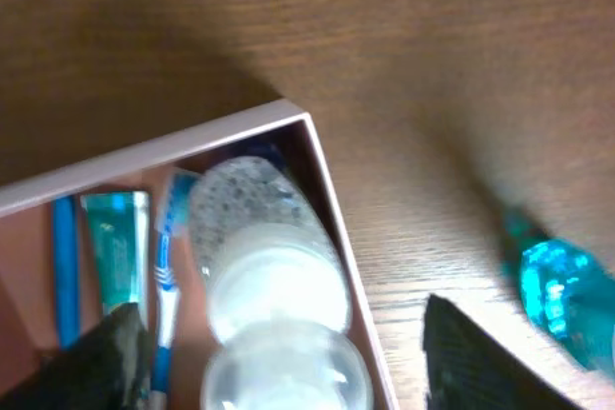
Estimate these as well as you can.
Does the green soap packet appear on the left or right relative to the tool tip?
left
Forward distance along the tool axis, fingertips to the green soap packet (centimetres)?
13.6
